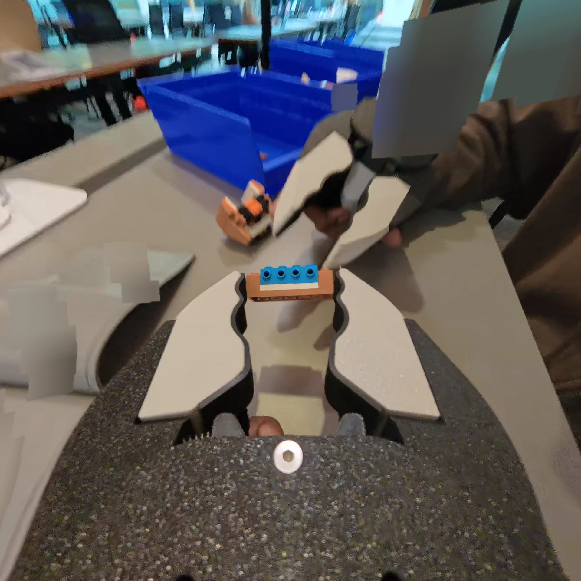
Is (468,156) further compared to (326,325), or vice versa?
(468,156)

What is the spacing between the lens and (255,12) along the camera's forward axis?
12.114 feet

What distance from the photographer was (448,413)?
61 millimetres

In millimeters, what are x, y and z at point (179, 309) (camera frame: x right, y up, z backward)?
(-107, -18, -235)

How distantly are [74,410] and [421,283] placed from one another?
1.033ft

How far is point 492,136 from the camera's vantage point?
29.0cm

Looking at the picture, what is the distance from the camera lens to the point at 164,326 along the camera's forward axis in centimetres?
8.9

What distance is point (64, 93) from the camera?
1391 millimetres

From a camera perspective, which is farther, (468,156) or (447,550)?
(468,156)

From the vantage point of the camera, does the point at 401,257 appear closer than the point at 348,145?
No

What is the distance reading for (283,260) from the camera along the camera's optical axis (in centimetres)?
28.1

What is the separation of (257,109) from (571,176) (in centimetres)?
51.2

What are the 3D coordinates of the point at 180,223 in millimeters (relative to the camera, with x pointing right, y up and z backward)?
(-147, 89, -325)

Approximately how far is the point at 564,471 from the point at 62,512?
25.6cm

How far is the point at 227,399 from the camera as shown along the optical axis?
6.8 centimetres

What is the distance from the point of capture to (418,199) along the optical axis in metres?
0.18

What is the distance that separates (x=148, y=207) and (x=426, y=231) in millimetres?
385
